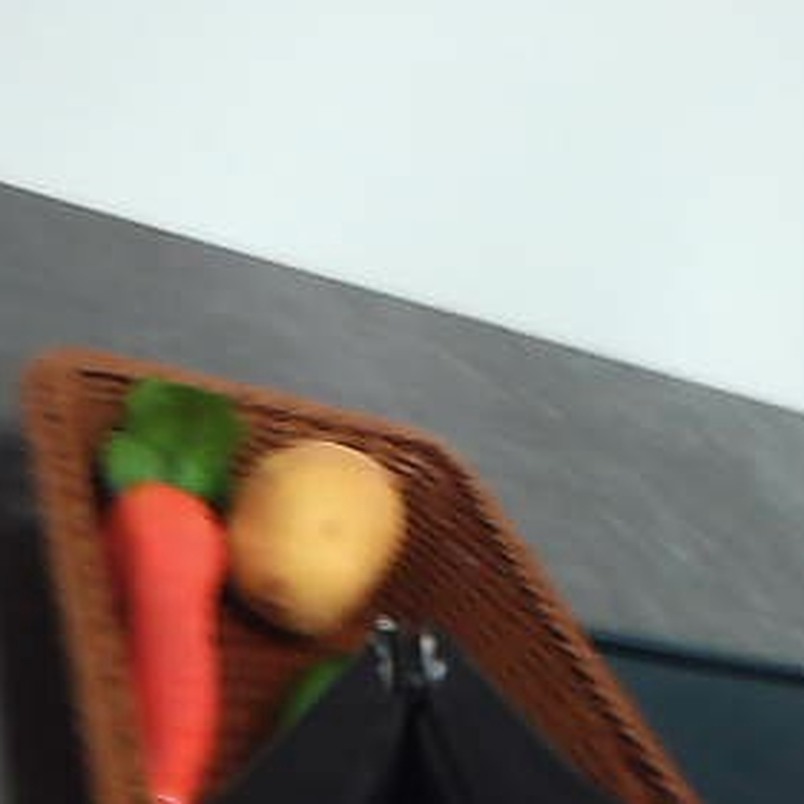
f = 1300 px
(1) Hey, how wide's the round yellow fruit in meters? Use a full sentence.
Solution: The real width of the round yellow fruit is roughly 0.060 meters.
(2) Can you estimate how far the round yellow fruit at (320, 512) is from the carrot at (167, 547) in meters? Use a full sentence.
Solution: The actual distance between the carrot at (167, 547) and the round yellow fruit at (320, 512) is close to 0.057 meters.
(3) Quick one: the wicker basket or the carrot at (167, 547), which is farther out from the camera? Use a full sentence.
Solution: Seen from the camera, of the carrot at (167, 547) and the wicker basket the further one is the wicker basket.
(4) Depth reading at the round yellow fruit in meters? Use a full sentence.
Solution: The z-distance from the camera to the round yellow fruit is 0.461 meters.
